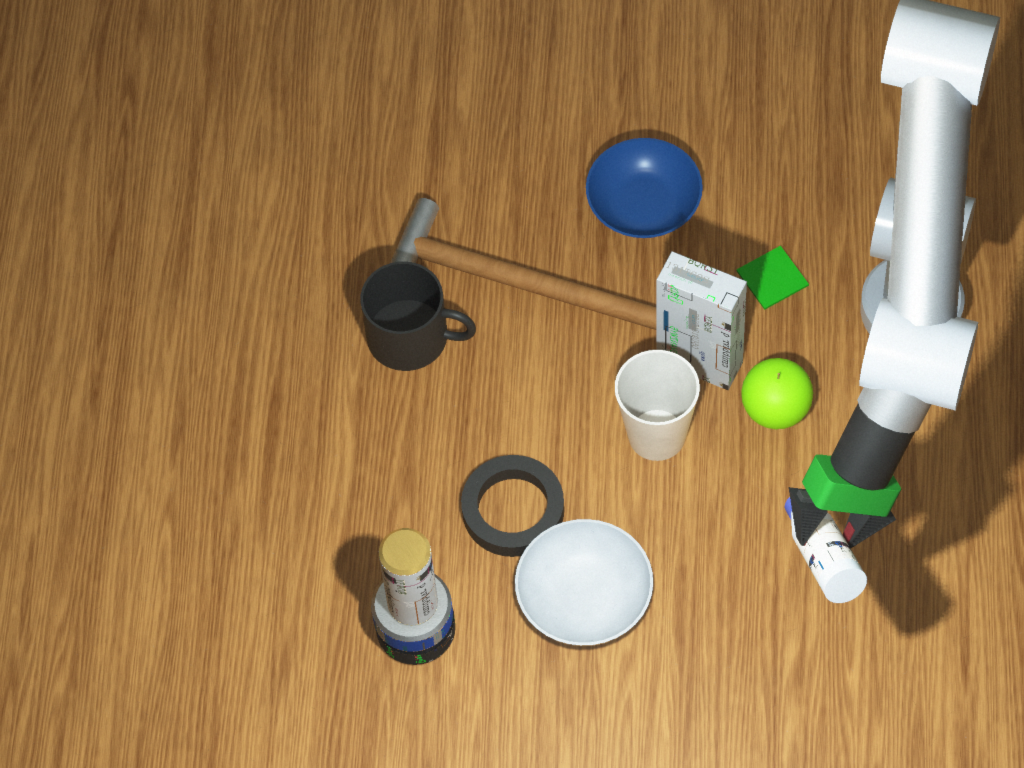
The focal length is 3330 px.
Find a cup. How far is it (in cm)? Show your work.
Pixel: (657, 402)
Edge pixels: (638, 454), (667, 351)
Apparent size = √((667 − 638)² + (454 − 351)²) = 107 px
True size ≈ 12.2 cm
Depth = focal length × true size / apparent size = 3330 × 12.2 / 107 = 379.7 cm
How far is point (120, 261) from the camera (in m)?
3.787
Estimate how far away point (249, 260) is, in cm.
378.1
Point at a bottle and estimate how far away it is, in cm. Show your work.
Pixel: (831, 560)
Edge pixels: (804, 557), (842, 535)
Apparent size = √((842 − 804)² + (557 − 535)²) = 44 px
True size ≈ 4.3 cm
Depth = focal length × true size / apparent size = 3330 × 4.3 / 44 = 325.4 cm
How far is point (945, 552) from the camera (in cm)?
357.9
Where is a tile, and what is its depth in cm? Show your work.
Pixel: (772, 277)
Edge pixels: (760, 256), (784, 298)
Apparent size = √((784 − 760)² + (298 − 256)²) = 48 px
True size ≈ 5.7 cm
Depth = focal length × true size / apparent size = 3330 × 5.7 / 48 = 395.4 cm
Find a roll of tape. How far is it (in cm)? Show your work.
Pixel: (499, 474)
Edge pixels: (470, 535), (550, 469)
Apparent size = √((550 − 470)² + (535 − 469)²) = 104 px
True size ≈ 11.6 cm
Depth = focal length × true size / apparent size = 3330 × 11.6 / 104 = 371.4 cm
